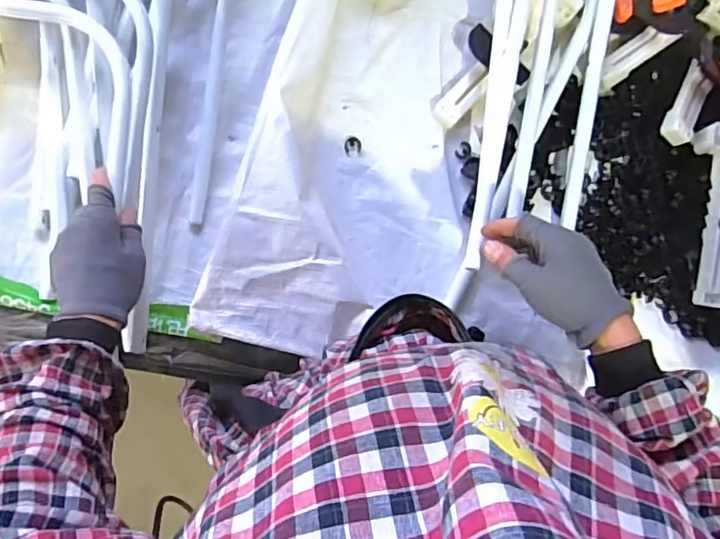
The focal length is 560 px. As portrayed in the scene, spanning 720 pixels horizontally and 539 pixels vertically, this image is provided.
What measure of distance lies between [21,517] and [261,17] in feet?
1.827

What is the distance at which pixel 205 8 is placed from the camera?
636 mm

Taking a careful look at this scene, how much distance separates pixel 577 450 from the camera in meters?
0.247

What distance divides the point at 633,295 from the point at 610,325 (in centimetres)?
26.3

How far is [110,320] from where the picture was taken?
473 millimetres

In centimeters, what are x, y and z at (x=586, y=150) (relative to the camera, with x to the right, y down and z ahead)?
(24.8, -12.9, 62.9)

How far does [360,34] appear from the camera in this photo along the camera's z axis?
2.167 feet

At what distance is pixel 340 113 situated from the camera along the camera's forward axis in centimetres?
65.2

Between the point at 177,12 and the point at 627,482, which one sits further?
the point at 177,12

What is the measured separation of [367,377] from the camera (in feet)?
0.890

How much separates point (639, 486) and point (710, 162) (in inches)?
20.83

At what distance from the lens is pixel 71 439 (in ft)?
1.287

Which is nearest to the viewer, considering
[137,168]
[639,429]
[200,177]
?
[639,429]

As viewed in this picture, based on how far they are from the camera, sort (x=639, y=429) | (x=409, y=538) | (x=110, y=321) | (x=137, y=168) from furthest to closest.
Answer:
(x=137, y=168) > (x=110, y=321) > (x=639, y=429) > (x=409, y=538)

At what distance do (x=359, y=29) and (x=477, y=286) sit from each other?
32.4cm

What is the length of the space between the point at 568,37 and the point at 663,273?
0.291 metres

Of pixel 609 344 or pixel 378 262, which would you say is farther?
pixel 378 262

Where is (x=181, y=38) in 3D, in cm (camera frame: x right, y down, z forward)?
(-19.9, -25.5, 63.7)

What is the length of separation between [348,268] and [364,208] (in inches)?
3.52

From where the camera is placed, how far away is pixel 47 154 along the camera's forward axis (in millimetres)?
595

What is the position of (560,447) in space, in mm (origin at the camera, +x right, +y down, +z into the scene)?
(88, 79, 246)

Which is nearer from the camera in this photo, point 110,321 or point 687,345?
point 110,321

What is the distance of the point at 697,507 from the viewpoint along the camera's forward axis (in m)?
0.380
